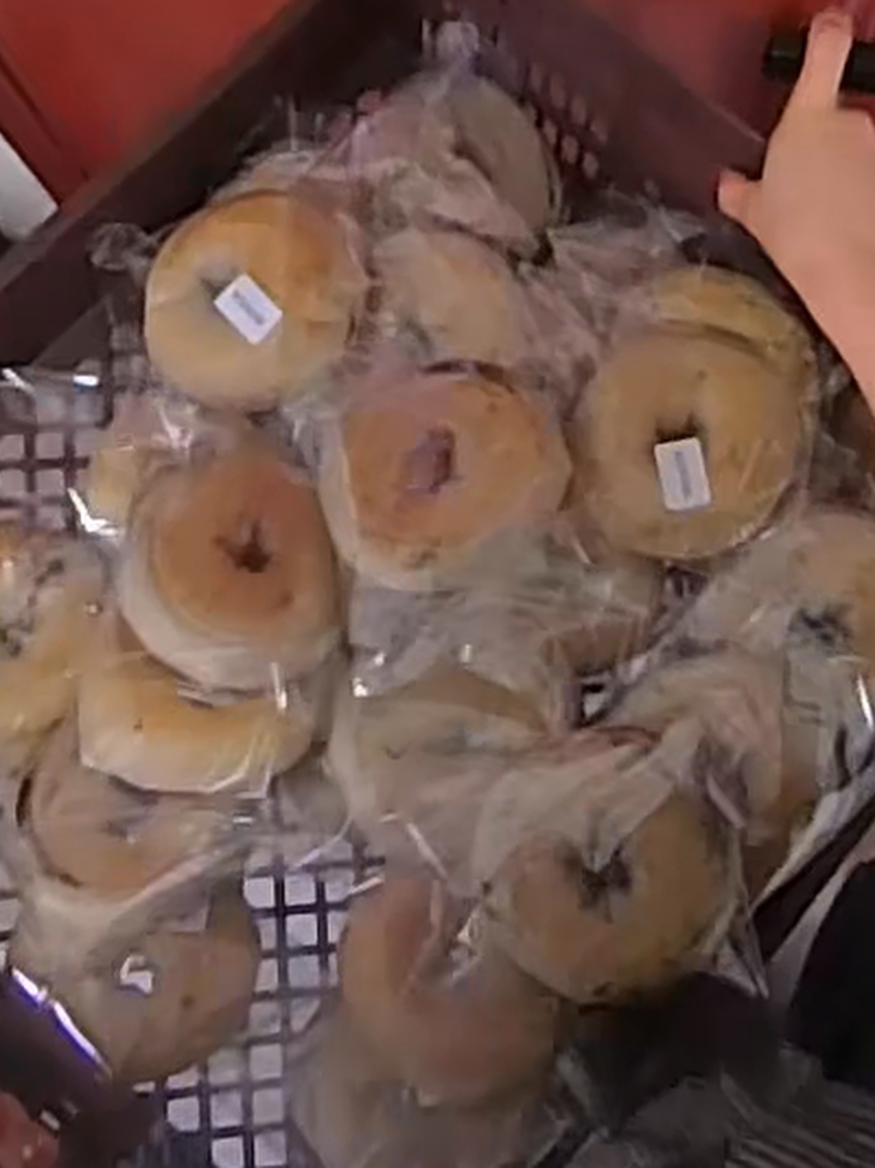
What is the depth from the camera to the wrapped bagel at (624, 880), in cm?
56.0
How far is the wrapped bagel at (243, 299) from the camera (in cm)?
63.4
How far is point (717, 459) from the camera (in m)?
0.60
